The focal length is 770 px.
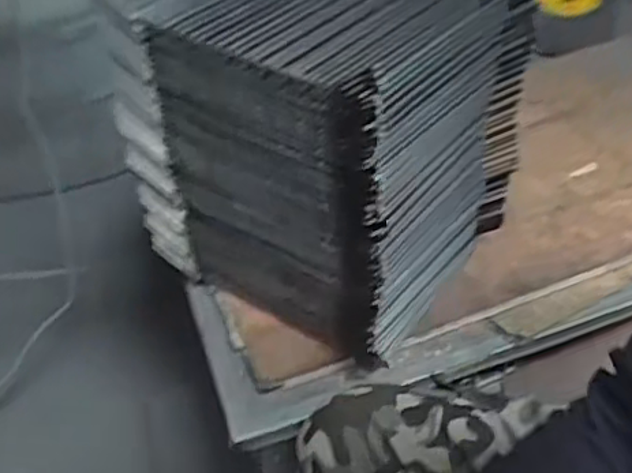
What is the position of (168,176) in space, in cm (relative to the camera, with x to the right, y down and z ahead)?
(-13.6, -5.5, 71.0)

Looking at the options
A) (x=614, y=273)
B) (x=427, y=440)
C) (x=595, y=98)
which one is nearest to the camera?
(x=427, y=440)

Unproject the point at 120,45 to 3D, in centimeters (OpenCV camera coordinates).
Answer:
(-15.9, -15.6, 62.9)

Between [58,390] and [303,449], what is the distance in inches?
26.51

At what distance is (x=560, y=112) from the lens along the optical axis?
101.3 cm

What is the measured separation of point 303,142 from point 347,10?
0.191 metres

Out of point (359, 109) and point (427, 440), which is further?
point (427, 440)

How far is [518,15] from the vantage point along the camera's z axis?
2.111 feet

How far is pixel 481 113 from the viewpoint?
678 mm

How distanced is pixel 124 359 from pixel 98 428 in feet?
0.368

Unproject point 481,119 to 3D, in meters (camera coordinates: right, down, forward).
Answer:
(0.147, -0.105, 0.683)

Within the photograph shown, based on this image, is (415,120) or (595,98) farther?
(595,98)

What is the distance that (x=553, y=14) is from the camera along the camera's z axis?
43.52 inches

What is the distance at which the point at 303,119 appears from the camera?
1.852 ft

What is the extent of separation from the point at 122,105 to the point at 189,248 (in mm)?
174

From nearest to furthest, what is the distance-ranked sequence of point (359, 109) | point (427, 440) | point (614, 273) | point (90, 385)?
point (359, 109)
point (427, 440)
point (614, 273)
point (90, 385)

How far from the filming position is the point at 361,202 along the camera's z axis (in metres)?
0.571

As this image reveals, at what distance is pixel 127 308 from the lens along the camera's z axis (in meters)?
1.276

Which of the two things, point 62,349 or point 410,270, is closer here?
point 410,270

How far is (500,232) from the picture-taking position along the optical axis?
808 mm

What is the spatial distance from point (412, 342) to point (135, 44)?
1.203ft

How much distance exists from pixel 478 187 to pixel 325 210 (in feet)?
0.670

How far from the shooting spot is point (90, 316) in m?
1.245
